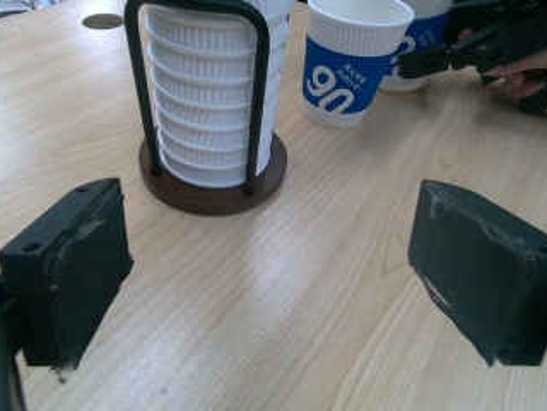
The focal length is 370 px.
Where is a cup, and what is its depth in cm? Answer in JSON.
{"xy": [356, 28], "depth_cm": 25.4}
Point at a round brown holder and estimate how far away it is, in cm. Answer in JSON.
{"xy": [207, 201], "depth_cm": 23.9}
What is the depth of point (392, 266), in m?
0.229
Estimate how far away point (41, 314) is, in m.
0.070
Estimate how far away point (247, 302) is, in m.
0.205
